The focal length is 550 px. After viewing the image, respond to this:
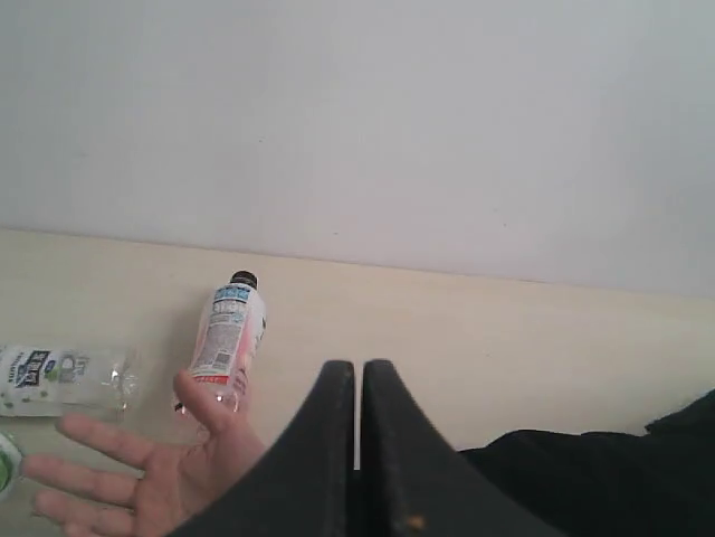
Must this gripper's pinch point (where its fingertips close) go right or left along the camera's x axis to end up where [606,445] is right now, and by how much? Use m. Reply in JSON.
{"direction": "right", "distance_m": 0.169}

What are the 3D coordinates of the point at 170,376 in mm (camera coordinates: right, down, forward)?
(-189, 132, 566)

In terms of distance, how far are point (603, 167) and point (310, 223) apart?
1.170ft

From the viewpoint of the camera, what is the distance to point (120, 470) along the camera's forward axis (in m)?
0.475

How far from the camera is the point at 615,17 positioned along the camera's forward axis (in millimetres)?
536

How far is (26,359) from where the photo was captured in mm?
498

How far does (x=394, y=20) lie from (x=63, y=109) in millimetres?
417

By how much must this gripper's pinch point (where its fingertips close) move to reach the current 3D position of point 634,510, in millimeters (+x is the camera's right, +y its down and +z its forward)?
(168, 127, 215)

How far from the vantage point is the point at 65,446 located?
49.3cm

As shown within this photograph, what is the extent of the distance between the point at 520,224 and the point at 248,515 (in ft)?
2.139

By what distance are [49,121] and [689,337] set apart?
0.811 metres

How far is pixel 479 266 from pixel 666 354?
23.0cm

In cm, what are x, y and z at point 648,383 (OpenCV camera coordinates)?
(30.6, 14.2, 58.1)

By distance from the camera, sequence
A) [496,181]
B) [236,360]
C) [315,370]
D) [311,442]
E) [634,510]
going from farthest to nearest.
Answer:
[496,181] → [315,370] → [236,360] → [634,510] → [311,442]

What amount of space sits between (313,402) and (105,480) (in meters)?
0.302

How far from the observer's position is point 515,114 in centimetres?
60.2

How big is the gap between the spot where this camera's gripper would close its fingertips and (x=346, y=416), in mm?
28

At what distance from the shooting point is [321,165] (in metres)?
0.670

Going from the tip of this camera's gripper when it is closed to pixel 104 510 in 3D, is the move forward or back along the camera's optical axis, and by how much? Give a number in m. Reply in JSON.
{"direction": "forward", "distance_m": 0.203}

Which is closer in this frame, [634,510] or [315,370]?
[634,510]

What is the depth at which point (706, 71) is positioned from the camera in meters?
0.551

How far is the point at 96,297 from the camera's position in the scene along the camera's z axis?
0.671 meters

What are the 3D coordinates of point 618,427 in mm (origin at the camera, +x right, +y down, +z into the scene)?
(251, 172, 532)

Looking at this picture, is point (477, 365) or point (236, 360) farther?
point (477, 365)

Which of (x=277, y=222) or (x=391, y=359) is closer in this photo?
(x=391, y=359)

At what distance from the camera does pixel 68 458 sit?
1.586 feet

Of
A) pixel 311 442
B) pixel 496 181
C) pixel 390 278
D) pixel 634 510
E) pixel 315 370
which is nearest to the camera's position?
pixel 311 442
